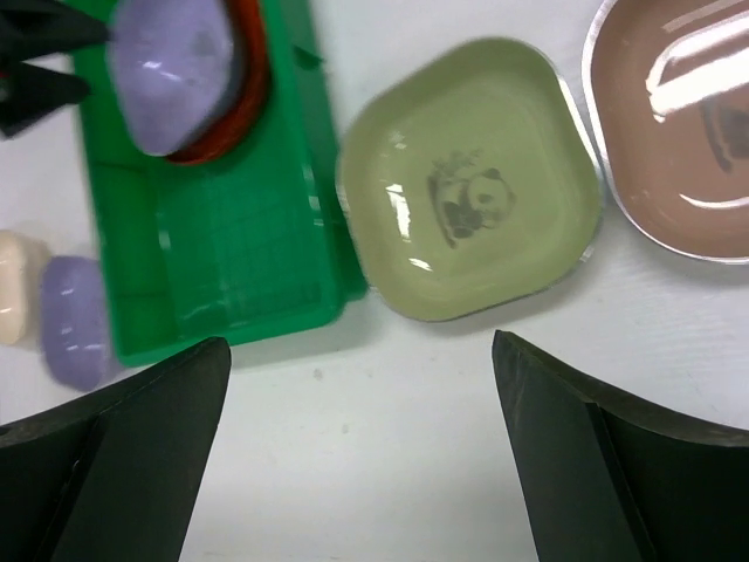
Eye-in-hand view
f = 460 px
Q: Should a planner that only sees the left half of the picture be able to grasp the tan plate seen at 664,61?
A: no
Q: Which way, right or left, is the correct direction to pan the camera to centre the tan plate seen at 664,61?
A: right
